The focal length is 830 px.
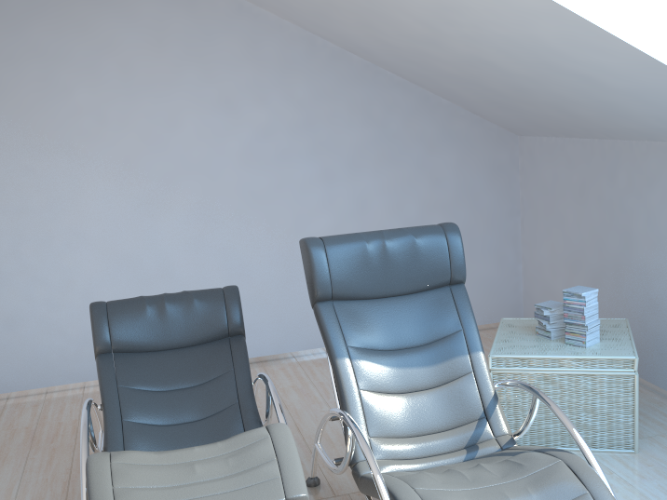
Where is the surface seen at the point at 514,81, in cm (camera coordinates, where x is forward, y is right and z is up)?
(470, 103, 96)

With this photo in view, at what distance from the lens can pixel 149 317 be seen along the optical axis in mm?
4080

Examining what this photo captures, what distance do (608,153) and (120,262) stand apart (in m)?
3.34

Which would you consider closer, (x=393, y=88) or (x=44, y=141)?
(x=44, y=141)

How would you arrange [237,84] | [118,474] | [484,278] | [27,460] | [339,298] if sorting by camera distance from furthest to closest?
[484,278]
[237,84]
[27,460]
[339,298]
[118,474]

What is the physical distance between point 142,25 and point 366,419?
134 inches

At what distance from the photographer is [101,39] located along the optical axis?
5.53m

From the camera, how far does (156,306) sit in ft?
13.5

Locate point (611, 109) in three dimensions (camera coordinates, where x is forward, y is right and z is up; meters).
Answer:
(4.38, 1.49, 0.75)

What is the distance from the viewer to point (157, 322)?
4083 mm

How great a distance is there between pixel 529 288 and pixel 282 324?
195 centimetres

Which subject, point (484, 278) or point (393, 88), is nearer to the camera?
point (393, 88)

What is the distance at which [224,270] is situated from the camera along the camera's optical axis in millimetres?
5960

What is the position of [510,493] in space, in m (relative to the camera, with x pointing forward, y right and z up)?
(2.72, 0.59, -0.81)

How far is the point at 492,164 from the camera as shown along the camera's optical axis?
633 cm

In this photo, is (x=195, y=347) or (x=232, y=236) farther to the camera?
(x=232, y=236)

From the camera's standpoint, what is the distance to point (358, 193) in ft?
20.0

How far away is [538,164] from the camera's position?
606cm

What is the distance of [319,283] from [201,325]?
813mm

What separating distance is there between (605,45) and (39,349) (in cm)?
420

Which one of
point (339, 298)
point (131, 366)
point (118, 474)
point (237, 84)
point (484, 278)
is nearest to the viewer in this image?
point (118, 474)

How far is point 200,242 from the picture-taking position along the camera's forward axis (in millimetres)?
5891

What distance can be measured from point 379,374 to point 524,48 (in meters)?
1.74
